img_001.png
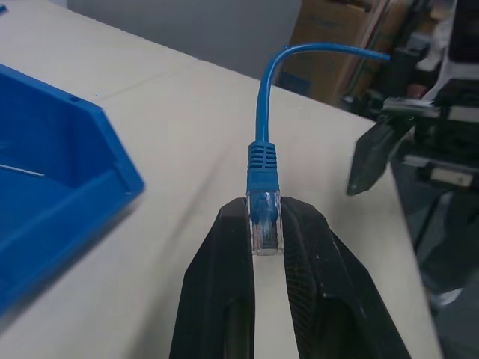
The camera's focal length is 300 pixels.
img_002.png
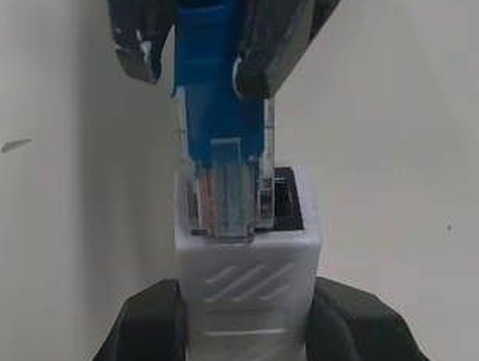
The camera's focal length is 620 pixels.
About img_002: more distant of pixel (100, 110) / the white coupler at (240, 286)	Pixel (100, 110)
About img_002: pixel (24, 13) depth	161 millimeters
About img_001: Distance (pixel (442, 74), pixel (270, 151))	145 millimeters
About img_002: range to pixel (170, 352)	70 millimeters
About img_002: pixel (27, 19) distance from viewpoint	160 millimeters
